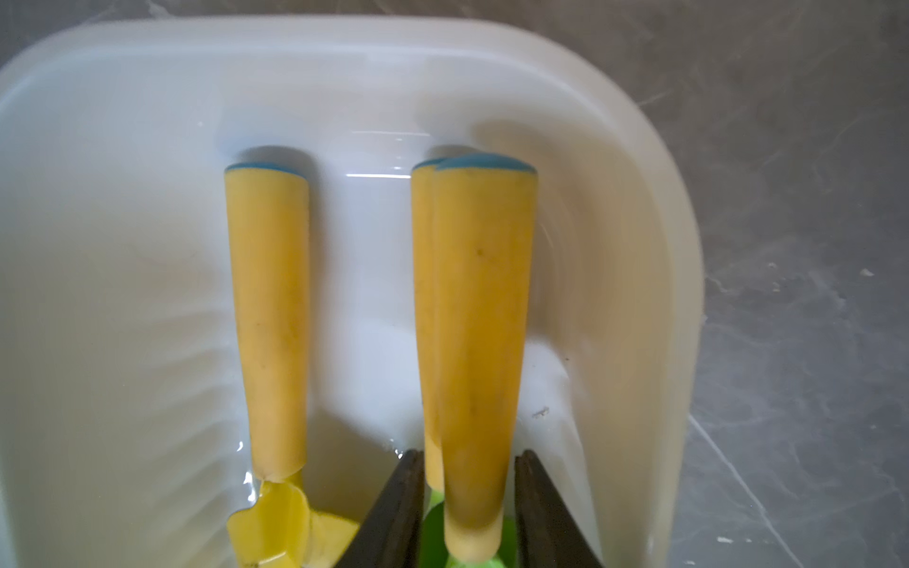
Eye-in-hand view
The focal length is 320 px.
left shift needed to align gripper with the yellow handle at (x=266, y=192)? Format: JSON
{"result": true}
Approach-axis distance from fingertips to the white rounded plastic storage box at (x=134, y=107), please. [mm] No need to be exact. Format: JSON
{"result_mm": 21}
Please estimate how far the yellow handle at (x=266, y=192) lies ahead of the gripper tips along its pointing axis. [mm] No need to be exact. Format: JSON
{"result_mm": 44}
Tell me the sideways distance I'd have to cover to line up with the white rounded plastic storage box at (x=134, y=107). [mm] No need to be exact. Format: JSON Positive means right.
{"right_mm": -78}
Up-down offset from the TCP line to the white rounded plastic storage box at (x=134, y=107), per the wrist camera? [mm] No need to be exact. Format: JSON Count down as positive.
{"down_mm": -89}
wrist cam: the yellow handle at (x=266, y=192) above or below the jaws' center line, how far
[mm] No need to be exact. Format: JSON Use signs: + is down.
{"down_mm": -66}
